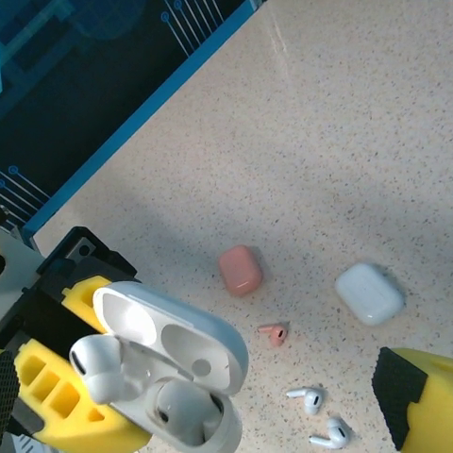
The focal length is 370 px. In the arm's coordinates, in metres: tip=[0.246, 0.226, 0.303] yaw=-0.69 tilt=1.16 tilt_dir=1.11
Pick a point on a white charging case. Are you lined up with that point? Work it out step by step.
White charging case: at (174, 340)
Where the gripper would land if lowered vertically: (238, 392)
Offset right in the picture ≈ -0.015 m
Offset up in the picture ≈ 0.015 m
Picture right, in the arm's axes = (cos(yaw), sin(yaw)) = (cos(-0.69), sin(-0.69)) = (0.771, -0.637)
Picture up, in the arm's axes = (-sin(yaw), cos(yaw)) = (0.637, 0.771)
Move = offset right * picture right + offset up * picture up = -0.015 * (0.771, -0.637) + 0.015 * (0.637, 0.771) = (-0.002, 0.021) m
New position = tip + move = (0.246, 0.226) + (-0.002, 0.021) = (0.244, 0.247) m
Distance to move = sqrt((-0.002)^2 + 0.021^2) = 0.021 m
Lined up (within 0.02 m)? 0.021 >= 0.02, so no
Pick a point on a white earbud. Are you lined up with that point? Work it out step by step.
White earbud: at (337, 428)
Where the gripper would land if lowered vertically: (238, 392)
Offset right in the picture ≈ -0.011 m, ignoring height (the point only appears right of the landing spot because of the viewpoint)
Offset up in the picture ≈ 0.022 m, ignoring height (the point only appears below the landing spot because of the viewpoint)
Picture right, in the arm's axes = (cos(yaw), sin(yaw)) = (cos(-0.69), sin(-0.69)) = (0.771, -0.637)
Picture up, in the arm's axes = (-sin(yaw), cos(yaw)) = (0.637, 0.771)
Move = offset right * picture right + offset up * picture up = -0.011 * (0.771, -0.637) + 0.022 * (0.637, 0.771) = (0.006, 0.024) m
New position = tip + move = (0.246, 0.226) + (0.006, 0.024) = (0.252, 0.250) m
Distance to move = sqrt(0.006^2 + 0.024^2) = 0.025 m
Lined up (within 0.02 m)? 0.025 >= 0.02, so no
